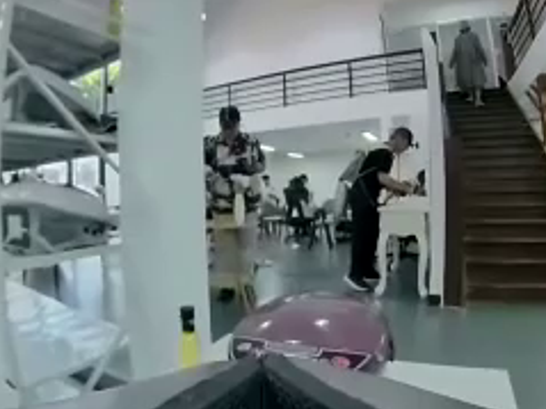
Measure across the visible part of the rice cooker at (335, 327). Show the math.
Real span ≈ 25.1 cm
Opposite edges: (244, 318), (391, 334)
Span in pixels = √((391 - 244)² + (334 - 318)²) = 148 px
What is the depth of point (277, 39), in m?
7.356
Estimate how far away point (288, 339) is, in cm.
50.4
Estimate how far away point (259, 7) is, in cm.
740.2
